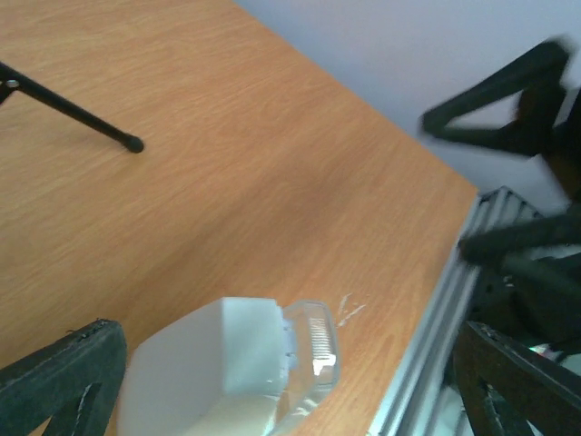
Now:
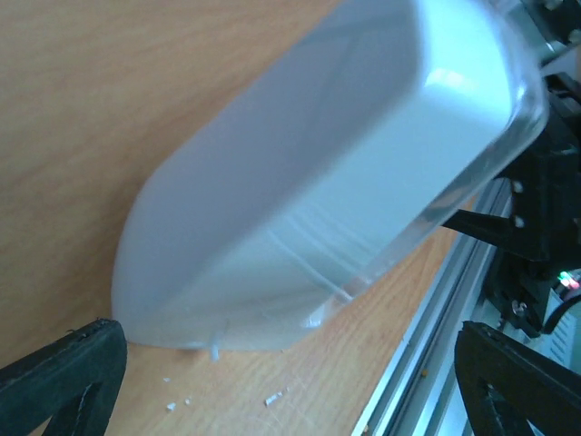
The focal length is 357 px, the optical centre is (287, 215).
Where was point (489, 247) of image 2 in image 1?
[449, 334]
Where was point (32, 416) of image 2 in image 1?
on the gripper
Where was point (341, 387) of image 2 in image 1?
out of view
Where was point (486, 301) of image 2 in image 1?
[447, 388]
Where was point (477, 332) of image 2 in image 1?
on the gripper
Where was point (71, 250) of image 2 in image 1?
hidden
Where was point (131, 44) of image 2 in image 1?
[127, 217]
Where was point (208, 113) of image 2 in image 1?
[189, 262]
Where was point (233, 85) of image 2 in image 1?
[209, 233]
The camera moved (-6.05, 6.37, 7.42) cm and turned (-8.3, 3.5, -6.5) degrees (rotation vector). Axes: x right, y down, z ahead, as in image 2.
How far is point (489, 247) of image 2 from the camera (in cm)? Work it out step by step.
In image 1: (449, 334)
Lens distortion: small
With the camera's turn undone = (449, 334) rotated by (8.3, -3.5, 6.5) degrees = (407, 292)
Parallax in x = 407 - 489 = -82 px
Pixels from centre = 407 - 287 = 120 px
Depth = (focal length × move right - pixels from centre × move ahead) / parallax = (357 × (-6.05) - 120 × 7.42) / (-82) = (-2159.85 - 890.4) / (-82) = -3050.25 / (-82) = 37.2 cm
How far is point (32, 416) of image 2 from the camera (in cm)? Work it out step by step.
In image 1: it moves with the camera, so can't triangulate
Estimated depth ≈ 6.4 cm
